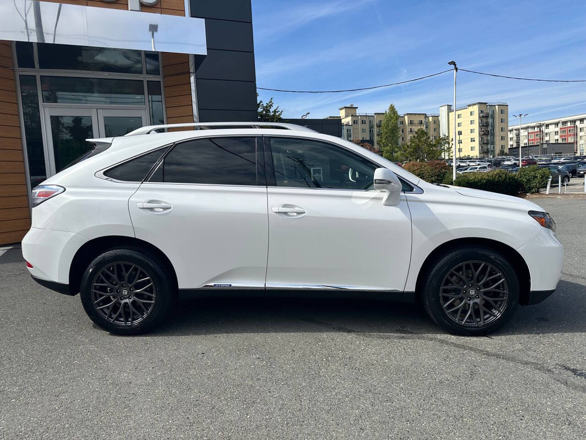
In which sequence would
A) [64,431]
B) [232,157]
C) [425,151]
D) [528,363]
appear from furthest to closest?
[425,151] > [232,157] > [528,363] > [64,431]

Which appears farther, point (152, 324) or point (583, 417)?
point (152, 324)

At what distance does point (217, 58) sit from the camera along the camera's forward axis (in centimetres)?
912

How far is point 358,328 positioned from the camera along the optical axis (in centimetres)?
364

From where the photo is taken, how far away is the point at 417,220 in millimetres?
3316

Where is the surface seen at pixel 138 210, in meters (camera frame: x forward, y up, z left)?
(3.37, 0.08, 1.29)

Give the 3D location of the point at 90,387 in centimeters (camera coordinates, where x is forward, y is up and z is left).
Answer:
(274, -114, 137)

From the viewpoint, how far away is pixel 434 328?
3.62m

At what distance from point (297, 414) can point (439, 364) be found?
119 centimetres

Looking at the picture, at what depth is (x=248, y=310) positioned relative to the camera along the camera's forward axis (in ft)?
13.6

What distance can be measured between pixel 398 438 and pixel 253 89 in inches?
341

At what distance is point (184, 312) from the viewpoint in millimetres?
4141

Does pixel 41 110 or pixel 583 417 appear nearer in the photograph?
pixel 583 417

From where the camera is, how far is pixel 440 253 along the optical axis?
3.39 m

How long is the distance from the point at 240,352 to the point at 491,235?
7.33ft

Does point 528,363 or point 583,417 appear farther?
point 528,363

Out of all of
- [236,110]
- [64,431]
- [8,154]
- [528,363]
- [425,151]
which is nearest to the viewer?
[64,431]

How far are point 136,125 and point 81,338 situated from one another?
6508mm

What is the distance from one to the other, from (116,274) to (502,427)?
299 centimetres

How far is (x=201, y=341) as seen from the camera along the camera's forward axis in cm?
342

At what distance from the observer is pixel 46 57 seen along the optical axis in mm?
7988

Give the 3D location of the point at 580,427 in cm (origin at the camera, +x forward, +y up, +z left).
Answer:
(225, -115, -160)

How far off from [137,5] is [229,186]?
6.78m
